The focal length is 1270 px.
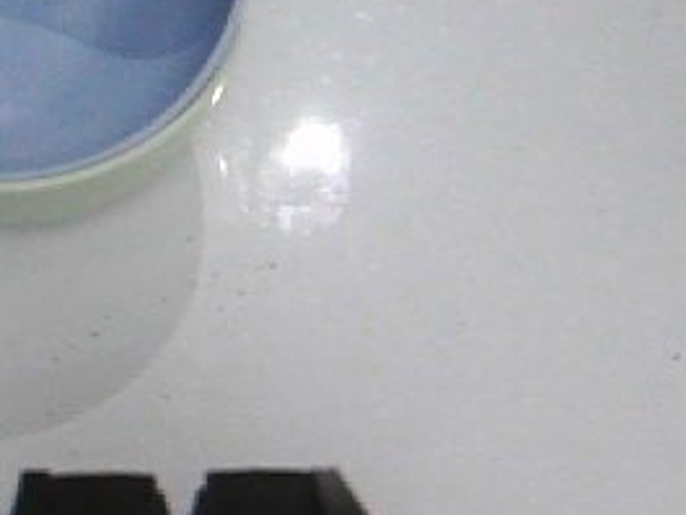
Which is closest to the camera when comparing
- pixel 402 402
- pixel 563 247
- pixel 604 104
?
pixel 402 402

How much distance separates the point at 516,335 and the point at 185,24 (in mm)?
134

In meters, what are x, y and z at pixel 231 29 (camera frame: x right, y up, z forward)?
(-0.030, 0.061, 0.341)

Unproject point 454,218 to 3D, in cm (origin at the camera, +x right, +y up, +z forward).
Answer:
(3.4, 1.2, 40.0)

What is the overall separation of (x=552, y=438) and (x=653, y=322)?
0.05 m

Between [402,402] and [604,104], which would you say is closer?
[402,402]

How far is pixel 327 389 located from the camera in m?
0.37

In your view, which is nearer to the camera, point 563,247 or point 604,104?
point 563,247

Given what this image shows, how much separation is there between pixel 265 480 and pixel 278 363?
26.0 cm

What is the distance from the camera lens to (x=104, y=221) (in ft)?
1.25

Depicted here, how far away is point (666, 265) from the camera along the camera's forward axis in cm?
40.3

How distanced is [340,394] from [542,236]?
0.08m

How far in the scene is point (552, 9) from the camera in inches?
17.47

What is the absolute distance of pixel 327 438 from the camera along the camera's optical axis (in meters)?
0.36

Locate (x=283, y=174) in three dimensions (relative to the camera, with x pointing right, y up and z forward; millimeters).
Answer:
(-18, 26, 399)

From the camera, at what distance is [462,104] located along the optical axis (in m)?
0.42

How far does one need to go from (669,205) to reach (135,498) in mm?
332

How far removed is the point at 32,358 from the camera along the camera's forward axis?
35.9 cm

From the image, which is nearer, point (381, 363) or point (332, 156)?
point (381, 363)

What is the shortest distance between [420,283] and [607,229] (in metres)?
0.06

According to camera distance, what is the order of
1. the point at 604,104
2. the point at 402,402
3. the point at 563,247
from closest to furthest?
the point at 402,402 → the point at 563,247 → the point at 604,104

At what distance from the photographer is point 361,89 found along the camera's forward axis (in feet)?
1.37

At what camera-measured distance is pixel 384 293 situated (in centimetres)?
38.5
